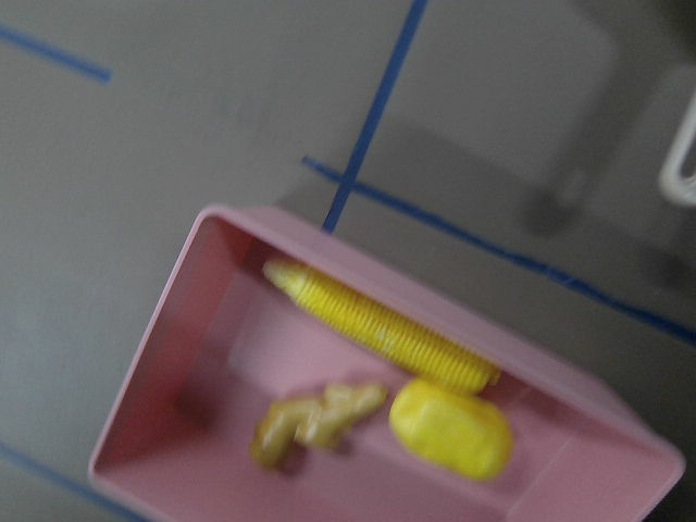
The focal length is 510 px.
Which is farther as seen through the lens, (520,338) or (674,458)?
(520,338)

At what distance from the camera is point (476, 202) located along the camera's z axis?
1.225ft

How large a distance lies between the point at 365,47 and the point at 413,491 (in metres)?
0.360

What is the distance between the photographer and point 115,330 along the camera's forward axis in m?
0.452

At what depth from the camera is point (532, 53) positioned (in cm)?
34.4

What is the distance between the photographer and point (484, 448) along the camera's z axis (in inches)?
14.18

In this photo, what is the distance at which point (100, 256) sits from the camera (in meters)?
0.437

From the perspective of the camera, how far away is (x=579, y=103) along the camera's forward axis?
1.136ft

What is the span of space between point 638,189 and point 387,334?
0.664 ft

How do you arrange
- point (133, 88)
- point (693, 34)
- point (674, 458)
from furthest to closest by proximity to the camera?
point (133, 88) → point (693, 34) → point (674, 458)

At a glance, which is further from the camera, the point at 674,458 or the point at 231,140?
the point at 231,140

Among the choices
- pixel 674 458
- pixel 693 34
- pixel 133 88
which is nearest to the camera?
pixel 674 458

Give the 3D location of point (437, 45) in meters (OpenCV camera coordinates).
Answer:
(0.062, -0.153, 0.353)

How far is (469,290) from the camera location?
1.275ft

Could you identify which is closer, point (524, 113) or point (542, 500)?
point (524, 113)

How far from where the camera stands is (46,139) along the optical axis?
42.0 centimetres

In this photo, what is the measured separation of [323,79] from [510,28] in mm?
134

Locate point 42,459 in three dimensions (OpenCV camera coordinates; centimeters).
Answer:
(-30.4, 19.5, 50.1)

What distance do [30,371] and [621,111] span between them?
54.5 cm

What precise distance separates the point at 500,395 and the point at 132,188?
1.124 feet

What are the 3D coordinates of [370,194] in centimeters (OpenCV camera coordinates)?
(1.7, -5.3, 38.5)

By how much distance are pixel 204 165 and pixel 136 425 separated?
21.4 cm

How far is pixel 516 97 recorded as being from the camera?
0.352 m
